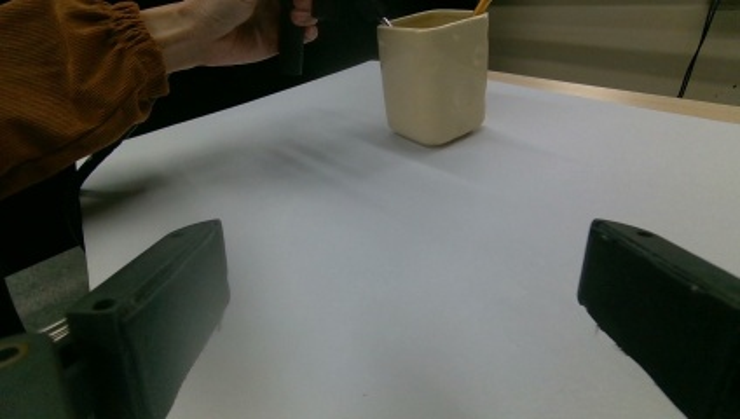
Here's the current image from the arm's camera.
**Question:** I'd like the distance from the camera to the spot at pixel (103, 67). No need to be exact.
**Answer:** About 0.31 metres

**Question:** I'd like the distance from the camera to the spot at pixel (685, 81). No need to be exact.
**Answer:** About 1.19 metres

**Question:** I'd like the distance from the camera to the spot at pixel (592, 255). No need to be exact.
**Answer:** About 0.09 metres

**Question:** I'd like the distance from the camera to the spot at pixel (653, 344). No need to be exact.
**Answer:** About 0.07 metres

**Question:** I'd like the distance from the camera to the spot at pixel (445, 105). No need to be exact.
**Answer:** About 0.35 metres

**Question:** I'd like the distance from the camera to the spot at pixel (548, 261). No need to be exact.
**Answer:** About 0.23 metres

